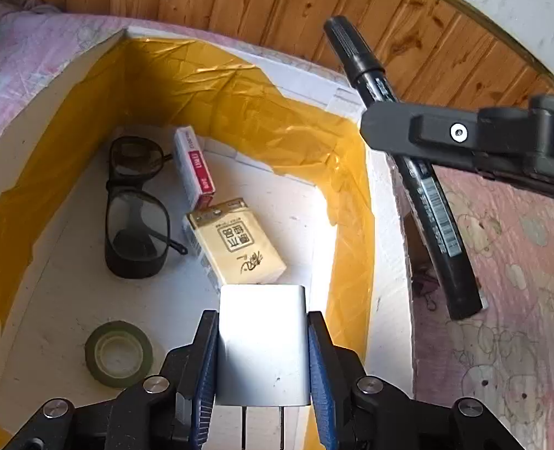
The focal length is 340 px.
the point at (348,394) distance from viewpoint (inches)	3.0
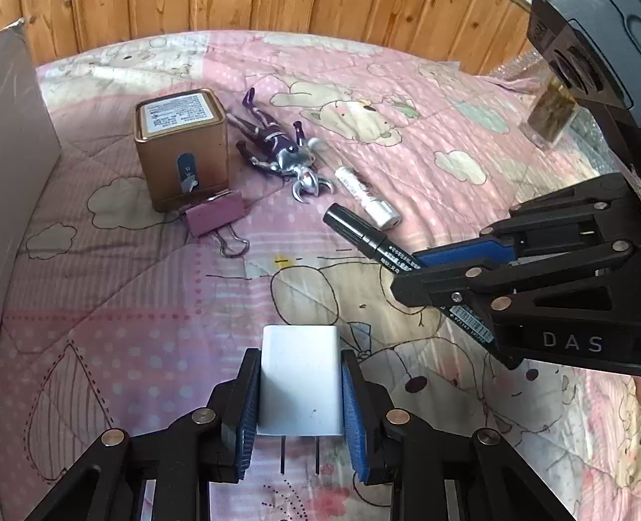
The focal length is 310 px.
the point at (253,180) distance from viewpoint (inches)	7.0
